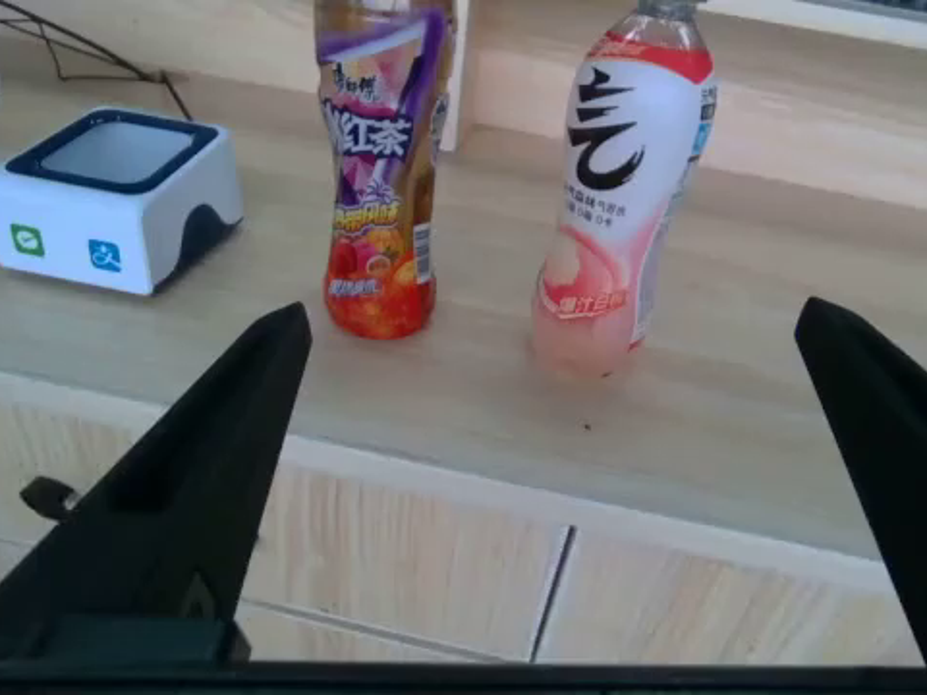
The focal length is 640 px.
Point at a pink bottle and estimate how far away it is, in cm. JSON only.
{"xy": [626, 195], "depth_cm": 28.4}
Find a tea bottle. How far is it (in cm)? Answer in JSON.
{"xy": [379, 174], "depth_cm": 29.9}
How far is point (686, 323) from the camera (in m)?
0.427
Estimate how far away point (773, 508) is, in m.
0.317
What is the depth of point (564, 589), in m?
0.334
